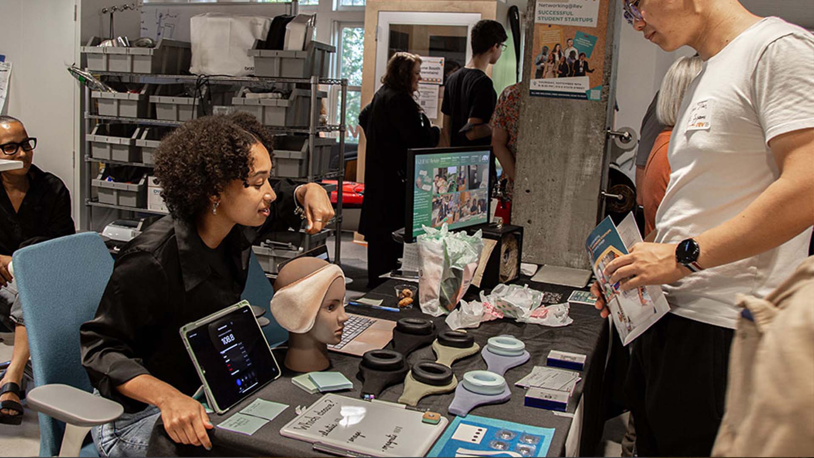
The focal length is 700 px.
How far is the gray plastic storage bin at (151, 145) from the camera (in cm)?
501.6
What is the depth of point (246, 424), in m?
1.36
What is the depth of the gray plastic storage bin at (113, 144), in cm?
502.0
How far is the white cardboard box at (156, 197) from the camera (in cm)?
507.4
